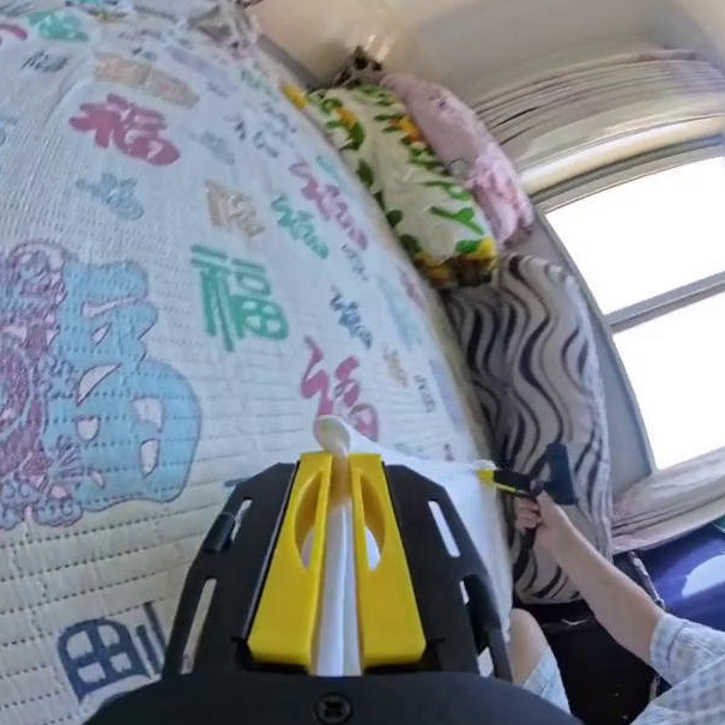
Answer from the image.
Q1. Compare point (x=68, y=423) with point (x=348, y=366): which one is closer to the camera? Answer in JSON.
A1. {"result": "point (x=68, y=423)"}

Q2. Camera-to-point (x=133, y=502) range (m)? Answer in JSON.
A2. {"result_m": 0.119}

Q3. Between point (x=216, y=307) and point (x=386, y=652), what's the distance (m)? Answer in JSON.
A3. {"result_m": 0.228}

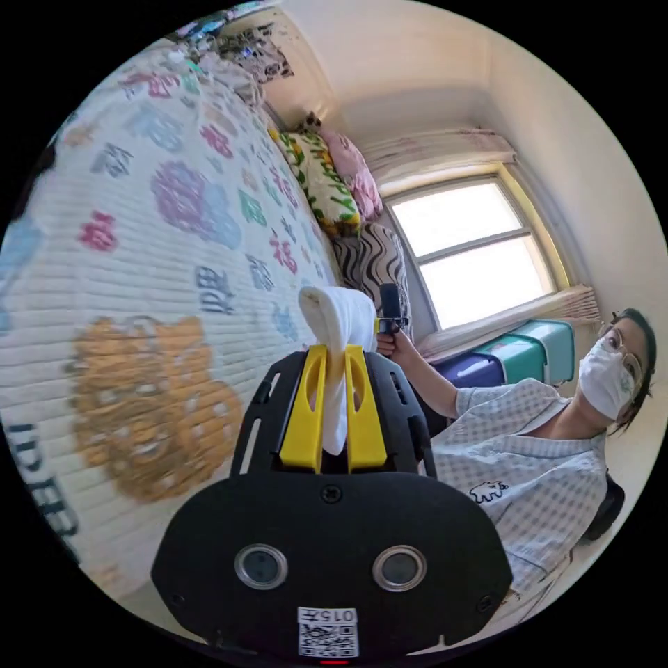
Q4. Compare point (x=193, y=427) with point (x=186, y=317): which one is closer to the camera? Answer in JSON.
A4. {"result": "point (x=193, y=427)"}

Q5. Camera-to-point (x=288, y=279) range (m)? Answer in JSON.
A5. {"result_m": 0.403}

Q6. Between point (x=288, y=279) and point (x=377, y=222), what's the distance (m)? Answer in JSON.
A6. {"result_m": 1.304}

